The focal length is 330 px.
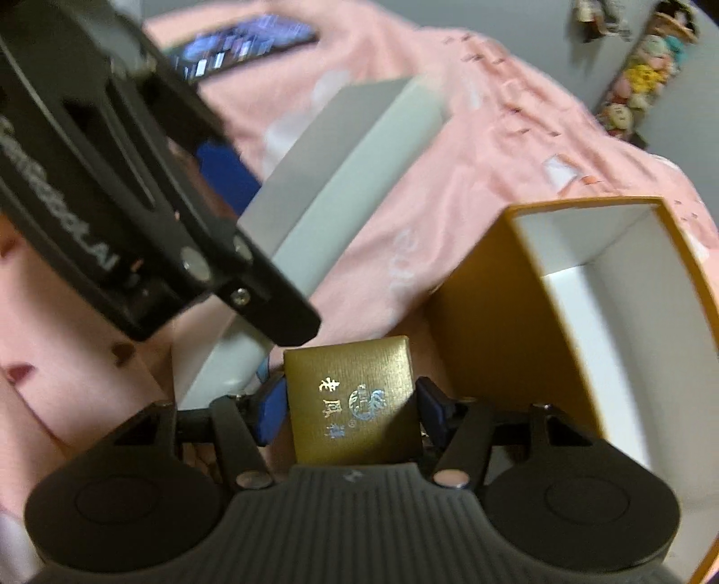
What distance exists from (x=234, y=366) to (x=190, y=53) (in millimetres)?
206

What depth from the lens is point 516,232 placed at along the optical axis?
0.412 feet

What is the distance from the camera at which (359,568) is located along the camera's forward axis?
0.034 m

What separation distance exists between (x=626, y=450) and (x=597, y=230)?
19.9 cm

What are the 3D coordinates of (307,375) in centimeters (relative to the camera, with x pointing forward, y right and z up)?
(13.2, -1.9, -2.9)

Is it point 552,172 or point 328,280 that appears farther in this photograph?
point 552,172

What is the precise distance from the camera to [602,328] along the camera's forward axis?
25.5 cm

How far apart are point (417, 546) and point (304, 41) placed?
0.267 meters

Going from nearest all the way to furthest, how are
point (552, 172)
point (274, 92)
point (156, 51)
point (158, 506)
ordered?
point (158, 506) → point (156, 51) → point (274, 92) → point (552, 172)

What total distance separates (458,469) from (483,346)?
0.372ft

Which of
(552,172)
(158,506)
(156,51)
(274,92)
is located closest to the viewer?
(158,506)

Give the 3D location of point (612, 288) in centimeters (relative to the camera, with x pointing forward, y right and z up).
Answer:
(26.3, 25.7, 1.4)

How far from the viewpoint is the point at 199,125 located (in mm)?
113

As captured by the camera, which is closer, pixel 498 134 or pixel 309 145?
pixel 309 145

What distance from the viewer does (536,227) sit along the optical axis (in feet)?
0.540

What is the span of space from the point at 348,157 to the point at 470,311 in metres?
0.107

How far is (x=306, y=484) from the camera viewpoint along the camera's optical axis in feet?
0.176

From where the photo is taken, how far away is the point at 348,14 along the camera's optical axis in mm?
202

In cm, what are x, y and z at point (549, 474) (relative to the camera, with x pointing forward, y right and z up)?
(5.2, 3.8, -3.4)

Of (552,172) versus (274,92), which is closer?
(274,92)

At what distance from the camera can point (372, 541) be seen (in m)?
0.040

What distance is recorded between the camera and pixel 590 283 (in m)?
0.273

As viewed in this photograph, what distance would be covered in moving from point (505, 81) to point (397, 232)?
1.401ft
